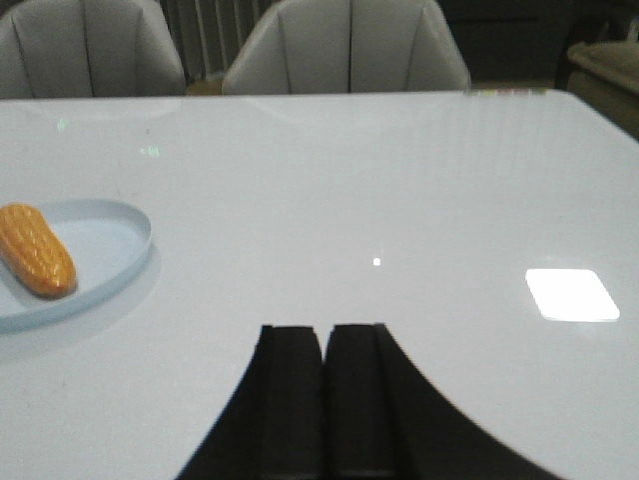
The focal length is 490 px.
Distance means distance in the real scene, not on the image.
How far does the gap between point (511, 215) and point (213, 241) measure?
0.943 feet

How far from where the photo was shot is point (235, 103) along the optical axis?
2.713 feet

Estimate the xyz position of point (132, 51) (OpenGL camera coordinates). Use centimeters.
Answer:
(-42.4, 40.7, -114.2)

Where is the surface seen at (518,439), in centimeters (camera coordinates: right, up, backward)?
(11.2, -11.6, -27.4)

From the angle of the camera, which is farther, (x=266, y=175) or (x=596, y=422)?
(x=266, y=175)

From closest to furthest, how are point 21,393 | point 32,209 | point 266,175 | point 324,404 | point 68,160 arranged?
1. point 324,404
2. point 21,393
3. point 32,209
4. point 266,175
5. point 68,160

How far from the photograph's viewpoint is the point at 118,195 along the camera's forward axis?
0.548 meters

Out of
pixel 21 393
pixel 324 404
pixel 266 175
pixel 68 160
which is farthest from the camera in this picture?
pixel 68 160

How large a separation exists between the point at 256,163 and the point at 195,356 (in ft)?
1.046

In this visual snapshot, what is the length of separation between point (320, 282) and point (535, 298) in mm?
164

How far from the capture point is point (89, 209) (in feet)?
1.657

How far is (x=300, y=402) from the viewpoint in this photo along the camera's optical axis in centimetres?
8.9

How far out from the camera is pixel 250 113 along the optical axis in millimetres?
778

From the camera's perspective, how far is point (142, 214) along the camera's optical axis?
478 millimetres

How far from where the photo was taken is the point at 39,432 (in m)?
0.289

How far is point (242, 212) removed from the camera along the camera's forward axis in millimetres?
504

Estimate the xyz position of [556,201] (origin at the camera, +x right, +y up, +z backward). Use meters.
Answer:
(0.242, 0.027, -0.498)

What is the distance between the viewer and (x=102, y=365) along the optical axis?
0.334 meters

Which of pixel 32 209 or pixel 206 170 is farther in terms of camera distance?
pixel 206 170

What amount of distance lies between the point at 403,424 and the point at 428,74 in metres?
0.968

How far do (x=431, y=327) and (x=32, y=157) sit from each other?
0.571 m

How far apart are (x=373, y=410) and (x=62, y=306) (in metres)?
0.345

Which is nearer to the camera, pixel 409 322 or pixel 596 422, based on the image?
pixel 596 422
